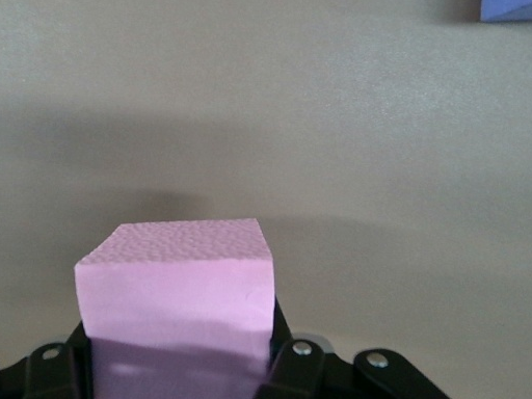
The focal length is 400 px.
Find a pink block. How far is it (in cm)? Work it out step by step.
Position in the image: (176, 295)
Opposite edges: (82, 319), (272, 313)
Apparent size = √((272 − 82)² + (319 − 313)²) = 190 px
Real size ≈ 5.7 cm
Distance = focal length × real size / apparent size = 400 × 5.7 / 190 = 12.0 cm
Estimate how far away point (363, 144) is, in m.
0.240
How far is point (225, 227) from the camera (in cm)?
16.0
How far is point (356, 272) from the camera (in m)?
0.251
